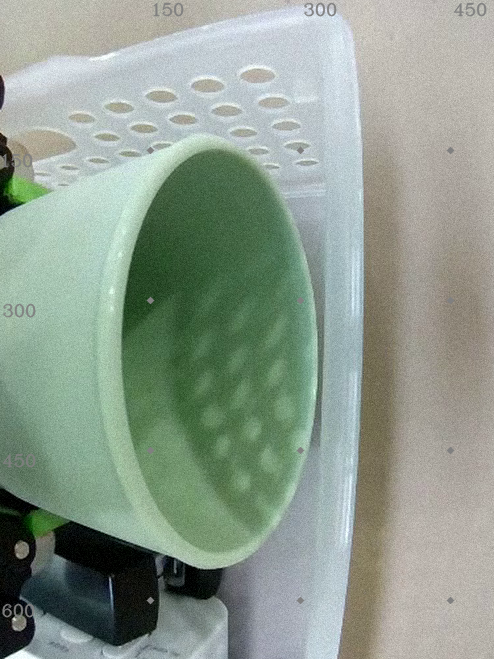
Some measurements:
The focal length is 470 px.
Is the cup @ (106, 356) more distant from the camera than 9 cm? No.
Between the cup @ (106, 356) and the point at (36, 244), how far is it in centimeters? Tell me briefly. Around 2.9 cm, point to point.
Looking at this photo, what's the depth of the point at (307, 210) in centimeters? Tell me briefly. Close to 15.3 cm.
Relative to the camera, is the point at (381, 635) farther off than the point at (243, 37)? Yes.
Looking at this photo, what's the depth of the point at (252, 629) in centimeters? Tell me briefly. Maybe 15.2 cm.
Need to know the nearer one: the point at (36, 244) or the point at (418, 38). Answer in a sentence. The point at (36, 244) is the nearer one.
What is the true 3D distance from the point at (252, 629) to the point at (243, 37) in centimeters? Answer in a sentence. It comes to 18.4 cm.
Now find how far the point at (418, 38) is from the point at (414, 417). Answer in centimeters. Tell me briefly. Close to 13.0 cm.
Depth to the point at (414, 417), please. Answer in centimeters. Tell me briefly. Close to 14.2 cm.
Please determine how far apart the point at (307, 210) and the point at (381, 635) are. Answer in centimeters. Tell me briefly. Around 15.2 cm.
